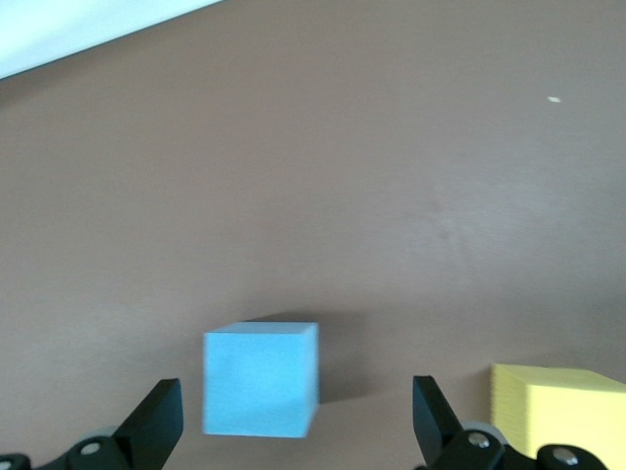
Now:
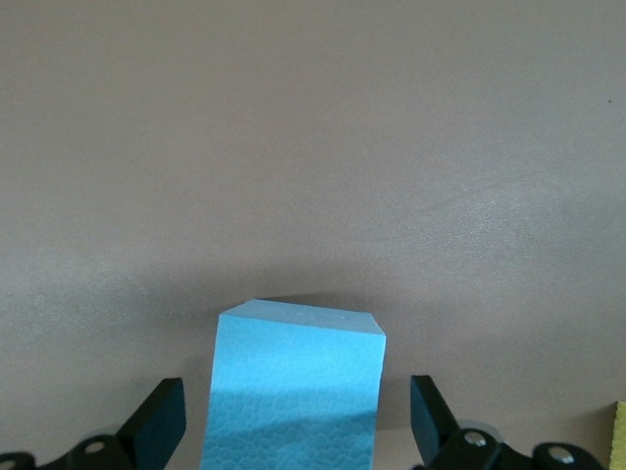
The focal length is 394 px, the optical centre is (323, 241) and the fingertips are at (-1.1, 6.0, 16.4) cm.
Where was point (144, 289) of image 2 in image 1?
[167, 323]
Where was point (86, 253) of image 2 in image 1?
[127, 303]
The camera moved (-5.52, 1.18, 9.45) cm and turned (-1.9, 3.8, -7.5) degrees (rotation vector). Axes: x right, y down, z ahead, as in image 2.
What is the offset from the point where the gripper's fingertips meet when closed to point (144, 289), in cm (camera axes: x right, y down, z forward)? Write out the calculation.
In image 1: (167, 323)
Lens distortion: small
Corrected for the turn = (167, 323) rotated by (1.9, -3.8, 7.5) degrees = (128, 288)
Disparity in x = 128 - 144 = -16 px
Pixels from centre = 128 - 323 = -195 px
Depth = (focal length * move right - pixels from centre * move ahead) / disparity = (394 * (-5.52) - (-195) * 9.45) / (-16) = (-2174.88 - (-1842.75)) / (-16) = -332.13 / (-16) = 20.8 cm
Right of the camera = (x - centre x) * depth / focal length = (144 - 323) * 20.8 / 394 = -9.4 cm
Down from the camera = (y - centre y) * depth / focal length = (289 - 241) * 20.8 / 394 = 2.5 cm
From the fingertips = (right, down, depth) - fingertips = (-9.4, 2.5, 20.8) - (-1.1, 6.0, 16.4) = (-8.3, -3.5, 4.4) cm
Is that point where the fingertips would close? no
